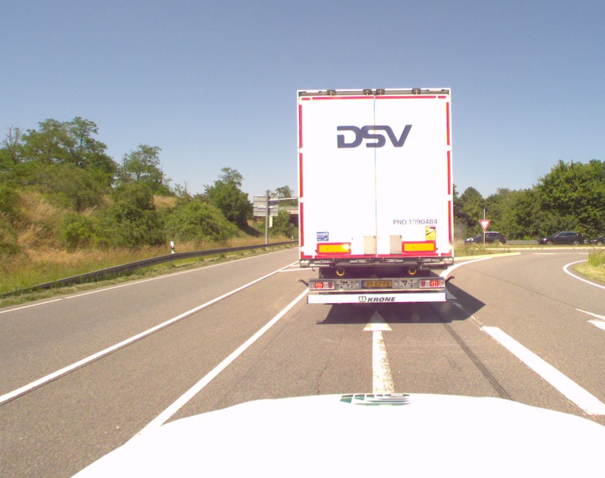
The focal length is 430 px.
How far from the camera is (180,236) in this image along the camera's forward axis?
3573 cm

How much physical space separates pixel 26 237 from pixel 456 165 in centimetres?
2258

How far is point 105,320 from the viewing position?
8.65 metres

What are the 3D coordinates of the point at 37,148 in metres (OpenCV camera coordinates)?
(-33.06, -11.61, 60.64)

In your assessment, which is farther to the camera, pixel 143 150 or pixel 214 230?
pixel 143 150

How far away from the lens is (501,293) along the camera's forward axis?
10324mm

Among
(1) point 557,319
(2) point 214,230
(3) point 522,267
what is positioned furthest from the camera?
(2) point 214,230

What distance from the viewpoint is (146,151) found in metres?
84.3

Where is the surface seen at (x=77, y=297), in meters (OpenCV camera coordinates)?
(-5.62, 1.50, 12.11)

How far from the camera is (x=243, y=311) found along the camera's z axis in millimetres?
9049

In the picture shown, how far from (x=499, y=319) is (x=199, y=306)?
622 centimetres

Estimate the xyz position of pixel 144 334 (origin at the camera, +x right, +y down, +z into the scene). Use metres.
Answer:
(-2.42, 1.50, 7.29)

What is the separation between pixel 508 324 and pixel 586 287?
650cm

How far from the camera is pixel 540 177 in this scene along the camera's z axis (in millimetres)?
48684

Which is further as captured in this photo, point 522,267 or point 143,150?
point 143,150

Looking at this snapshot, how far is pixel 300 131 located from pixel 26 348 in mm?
5084

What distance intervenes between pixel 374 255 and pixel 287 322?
6.31ft

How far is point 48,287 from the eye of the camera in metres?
13.1

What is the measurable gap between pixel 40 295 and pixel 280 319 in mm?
7516

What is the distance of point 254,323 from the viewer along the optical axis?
764cm

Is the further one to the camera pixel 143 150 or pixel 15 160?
pixel 143 150

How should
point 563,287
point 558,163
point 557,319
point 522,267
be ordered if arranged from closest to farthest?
point 557,319, point 563,287, point 522,267, point 558,163

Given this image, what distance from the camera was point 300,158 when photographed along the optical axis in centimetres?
724
